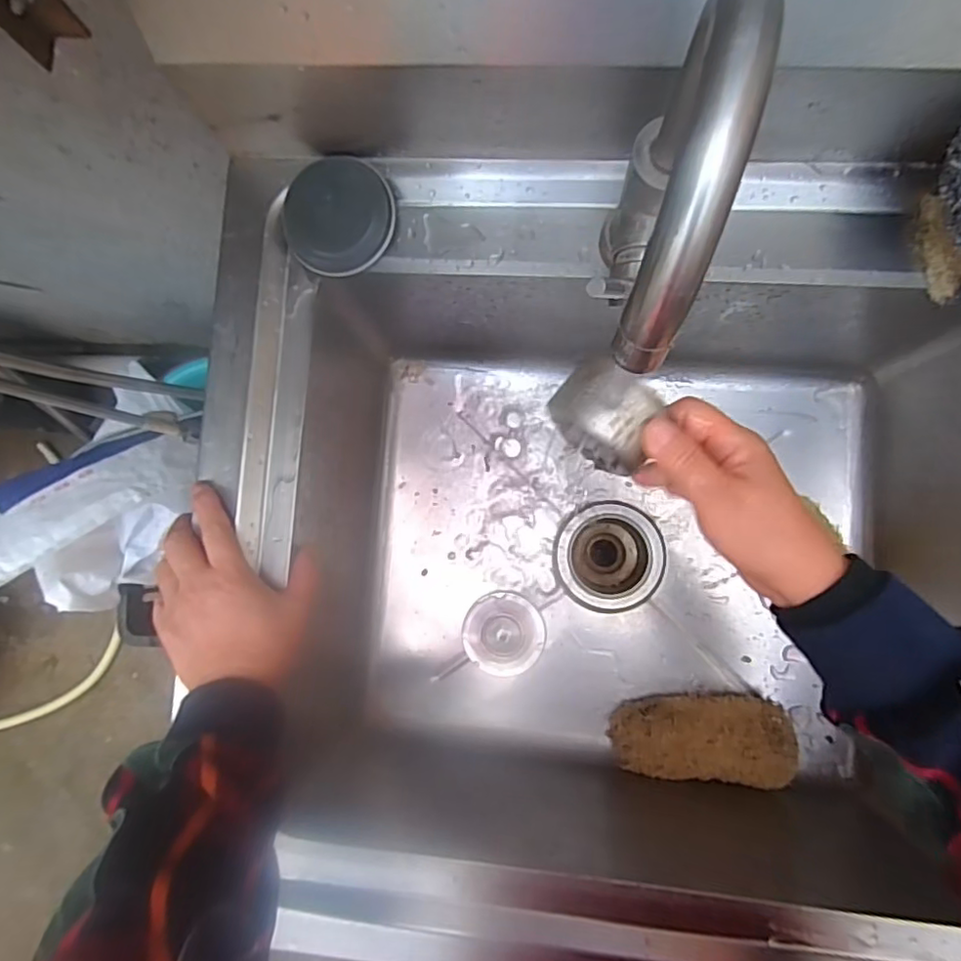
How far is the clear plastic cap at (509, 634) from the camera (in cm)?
62.0
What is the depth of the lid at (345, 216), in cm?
43.4
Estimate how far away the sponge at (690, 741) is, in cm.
57.4
